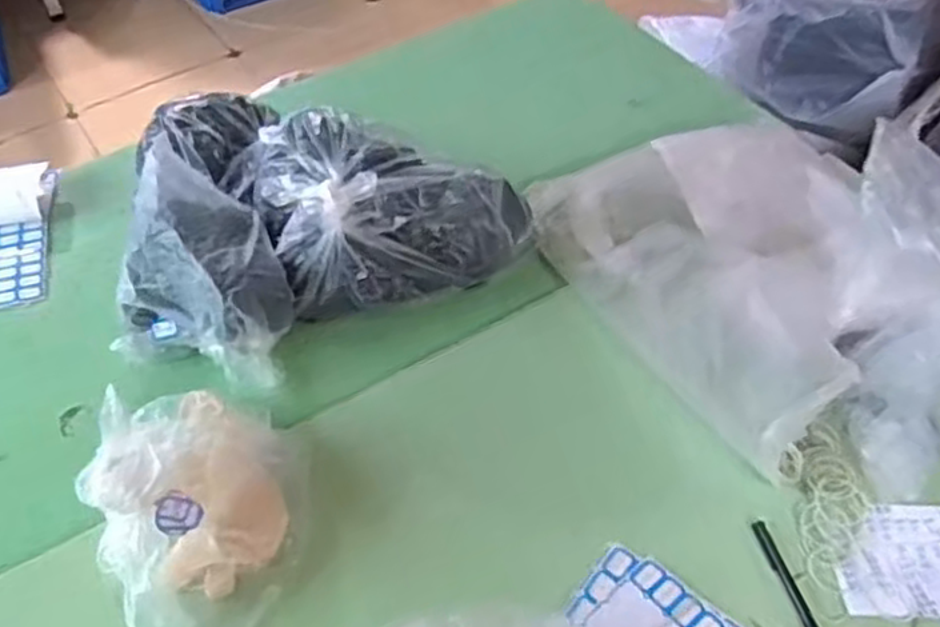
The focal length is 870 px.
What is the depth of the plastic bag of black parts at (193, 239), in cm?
98.2
